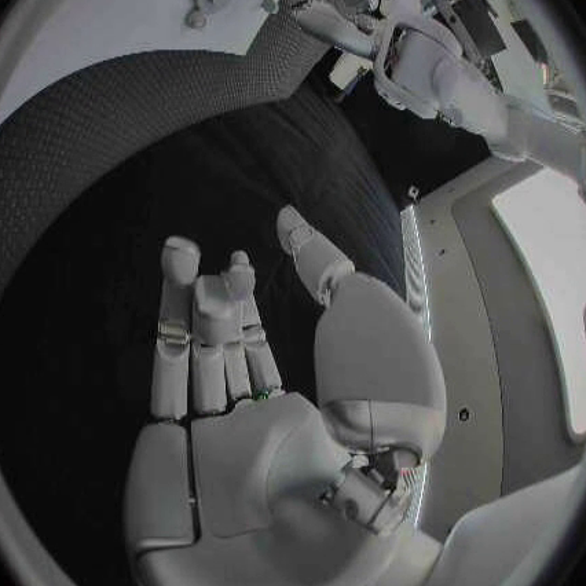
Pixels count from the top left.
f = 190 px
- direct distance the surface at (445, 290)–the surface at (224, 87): 84.4 in
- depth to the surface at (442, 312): 58.5 in
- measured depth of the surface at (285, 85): 18.8 in
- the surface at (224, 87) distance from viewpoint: 10.8 in
